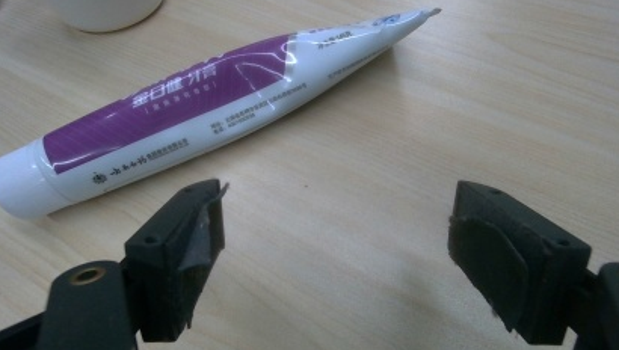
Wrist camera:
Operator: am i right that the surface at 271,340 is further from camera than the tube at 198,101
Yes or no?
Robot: No
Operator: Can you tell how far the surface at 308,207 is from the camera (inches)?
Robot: Approx. 5.5 in
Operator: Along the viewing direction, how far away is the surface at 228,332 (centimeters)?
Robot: Approx. 11.8 cm
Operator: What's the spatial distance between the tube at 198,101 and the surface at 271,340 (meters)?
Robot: Approx. 0.099 m
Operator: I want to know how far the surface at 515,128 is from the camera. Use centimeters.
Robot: Approx. 15.5 cm
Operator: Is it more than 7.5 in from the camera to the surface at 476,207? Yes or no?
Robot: No
